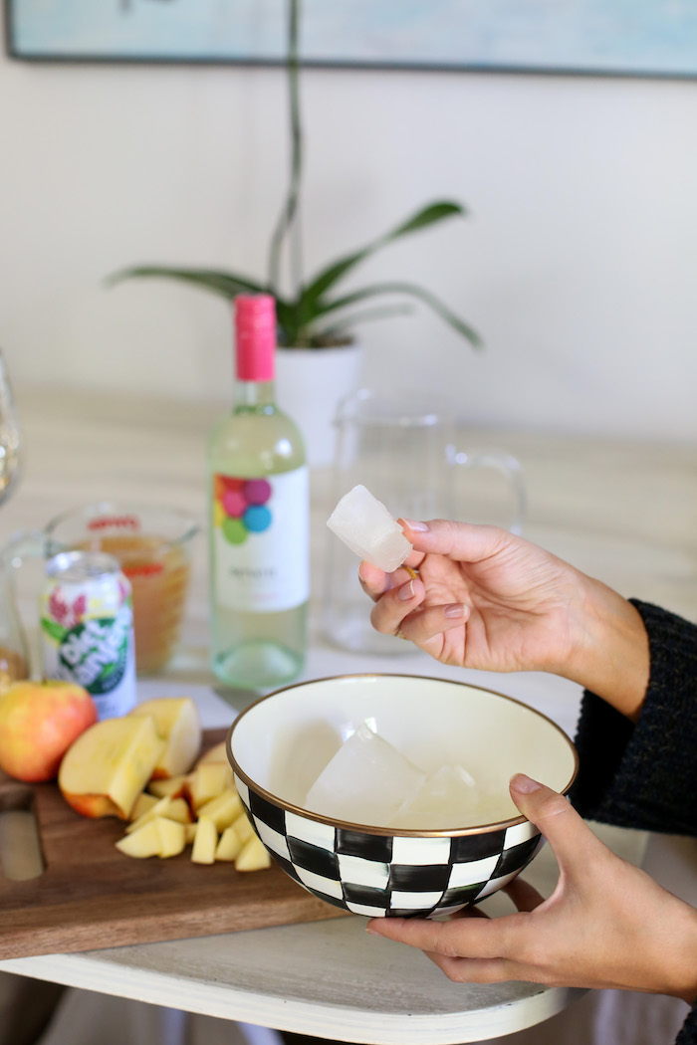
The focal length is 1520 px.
Actual length of the wine bottle at pixel (258, 520), please. I need it in inches. 11.4
depth of the checkerboard bowl at pixel (430, 743)
I need it in inches. 38.0
Next: overall length of the soda can at pixel (90, 628). I need it in inches. 4.6
I need the width of the glass pitcher at pixel (406, 488). I need it in inches. 6.3
So which is further, the soda can at pixel (90, 628) or the white planter pot at pixel (317, 392)? white planter pot
Tell me how far into the scene the glass pitcher at pixel (406, 488) sits, measured from the camera. I need it in inches. 49.0
